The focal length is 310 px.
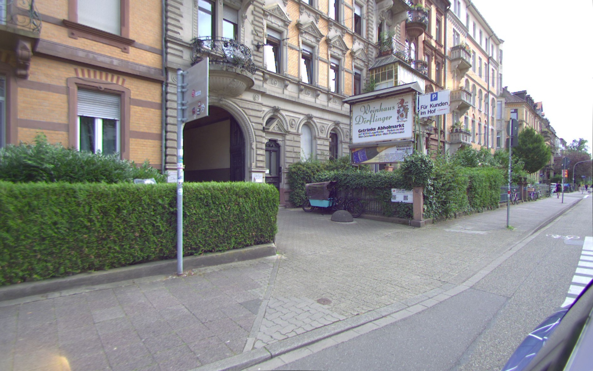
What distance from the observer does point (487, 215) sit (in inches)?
516

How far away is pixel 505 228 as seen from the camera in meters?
9.97

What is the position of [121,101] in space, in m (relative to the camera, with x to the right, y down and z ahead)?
(-5.20, -2.34, 9.33)

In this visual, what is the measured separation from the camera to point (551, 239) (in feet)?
27.1

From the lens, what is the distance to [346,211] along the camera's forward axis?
34.9 feet

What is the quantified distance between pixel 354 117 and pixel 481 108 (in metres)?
30.7

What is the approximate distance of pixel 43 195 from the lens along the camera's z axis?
12.0 feet

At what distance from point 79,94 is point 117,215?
645cm

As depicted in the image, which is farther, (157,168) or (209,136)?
(209,136)

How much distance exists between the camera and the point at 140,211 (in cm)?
437

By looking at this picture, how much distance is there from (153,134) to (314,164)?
7103mm

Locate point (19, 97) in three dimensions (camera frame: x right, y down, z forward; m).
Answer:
(-6.82, -2.03, 7.65)

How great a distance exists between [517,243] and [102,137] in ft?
39.4

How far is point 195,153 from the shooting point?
1670 cm

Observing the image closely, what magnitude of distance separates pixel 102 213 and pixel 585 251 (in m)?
9.43

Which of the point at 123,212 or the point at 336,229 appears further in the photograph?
the point at 336,229

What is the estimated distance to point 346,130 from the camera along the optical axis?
17321 millimetres

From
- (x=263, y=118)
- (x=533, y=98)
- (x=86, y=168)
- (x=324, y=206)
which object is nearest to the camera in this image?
(x=86, y=168)

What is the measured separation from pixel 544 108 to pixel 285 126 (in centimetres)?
8501

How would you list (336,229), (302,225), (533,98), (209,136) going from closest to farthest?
(336,229)
(302,225)
(209,136)
(533,98)

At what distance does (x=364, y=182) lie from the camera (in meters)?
11.3

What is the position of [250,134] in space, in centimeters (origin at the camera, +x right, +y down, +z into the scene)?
(-171, -189, 1258)

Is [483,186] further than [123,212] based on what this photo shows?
Yes
